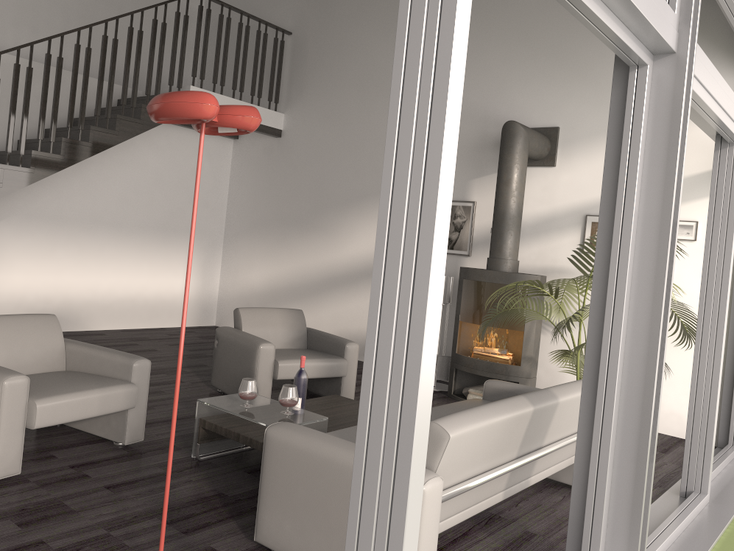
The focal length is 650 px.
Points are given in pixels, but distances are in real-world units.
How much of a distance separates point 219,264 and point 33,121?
10.2 ft

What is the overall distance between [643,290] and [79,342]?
3.36 m

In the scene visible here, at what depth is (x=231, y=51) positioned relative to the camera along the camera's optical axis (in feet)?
30.8

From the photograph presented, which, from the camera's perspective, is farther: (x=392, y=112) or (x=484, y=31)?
(x=484, y=31)

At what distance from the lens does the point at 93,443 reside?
13.0 ft

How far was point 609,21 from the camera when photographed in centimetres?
219

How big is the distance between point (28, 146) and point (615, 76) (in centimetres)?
626

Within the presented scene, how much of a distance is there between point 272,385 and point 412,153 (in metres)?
4.86

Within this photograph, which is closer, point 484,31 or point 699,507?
point 699,507

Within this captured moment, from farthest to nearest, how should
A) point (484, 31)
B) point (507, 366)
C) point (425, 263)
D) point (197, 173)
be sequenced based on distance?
point (484, 31)
point (507, 366)
point (197, 173)
point (425, 263)

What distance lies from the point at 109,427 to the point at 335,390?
2.00 m

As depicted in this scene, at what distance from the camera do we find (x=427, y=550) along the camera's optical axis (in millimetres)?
2363

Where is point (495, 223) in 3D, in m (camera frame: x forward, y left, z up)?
(5.94, -1.18, 0.47)

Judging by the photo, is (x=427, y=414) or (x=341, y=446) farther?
(x=341, y=446)

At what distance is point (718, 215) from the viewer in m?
3.89

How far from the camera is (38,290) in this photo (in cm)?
741

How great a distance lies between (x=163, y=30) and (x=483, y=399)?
5.44m

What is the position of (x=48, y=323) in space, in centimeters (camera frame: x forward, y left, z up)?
(410, 199, -30)

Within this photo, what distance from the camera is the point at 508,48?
21.7 feet

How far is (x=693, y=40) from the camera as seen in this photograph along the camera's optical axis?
8.53 feet

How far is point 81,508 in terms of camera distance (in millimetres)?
3069

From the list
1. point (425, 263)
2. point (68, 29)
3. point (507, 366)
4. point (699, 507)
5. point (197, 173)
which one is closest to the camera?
point (425, 263)

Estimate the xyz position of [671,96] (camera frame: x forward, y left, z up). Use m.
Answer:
(2.56, -1.21, 0.71)
